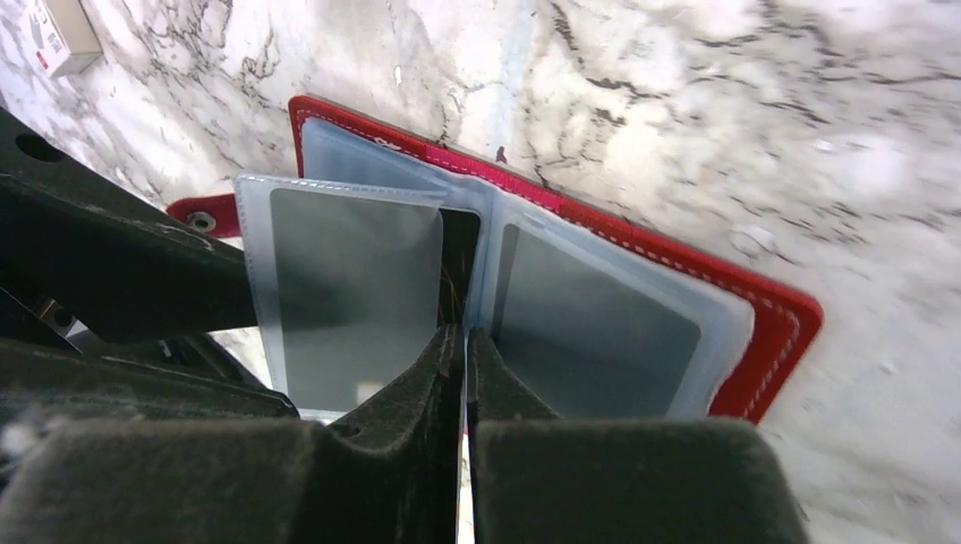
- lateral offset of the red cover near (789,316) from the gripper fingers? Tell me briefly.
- From here, 65mm right.
